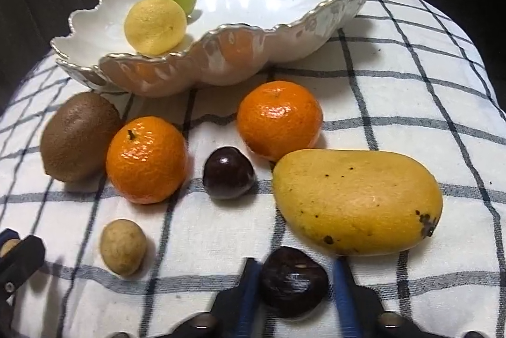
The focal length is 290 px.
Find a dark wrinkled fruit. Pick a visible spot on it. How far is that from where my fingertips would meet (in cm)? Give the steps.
Where the fingertips would meet: pixel (298, 270), depth ≈ 12.9 cm
Dark wrinkled fruit: pixel (295, 282), depth ≈ 10.6 cm
Ahead = object depth - fingertip depth = 10.6 - 12.9 = -2.3 cm
Right of the fingertips ≈ -0.1 cm
Down from the fingertips ≈ -0.1 cm
Total distance = √(ahead² + right² + down²) = √((-2.3)² + (-0.1)² + (-0.1)²) = 2.3 cm
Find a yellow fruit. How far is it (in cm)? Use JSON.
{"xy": [354, 202], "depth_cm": 10.9}
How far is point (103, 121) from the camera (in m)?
0.14
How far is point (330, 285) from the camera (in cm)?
12.2
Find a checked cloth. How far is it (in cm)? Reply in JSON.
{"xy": [401, 79], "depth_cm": 20.0}
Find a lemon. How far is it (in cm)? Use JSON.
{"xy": [154, 26], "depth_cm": 18.3}
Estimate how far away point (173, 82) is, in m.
0.15
